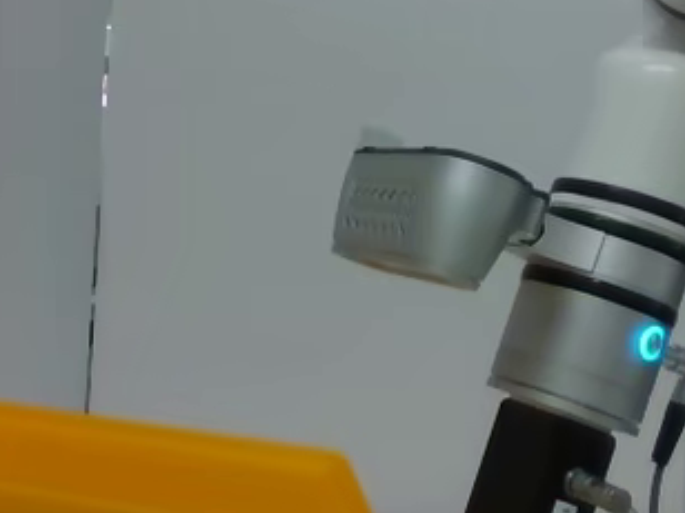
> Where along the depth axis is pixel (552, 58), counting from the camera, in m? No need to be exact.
0.89
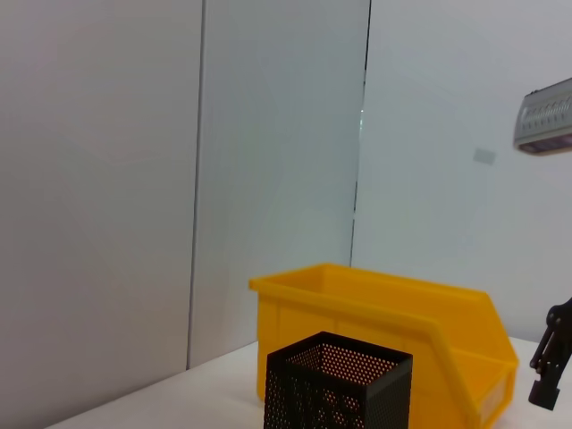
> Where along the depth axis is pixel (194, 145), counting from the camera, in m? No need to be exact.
0.58
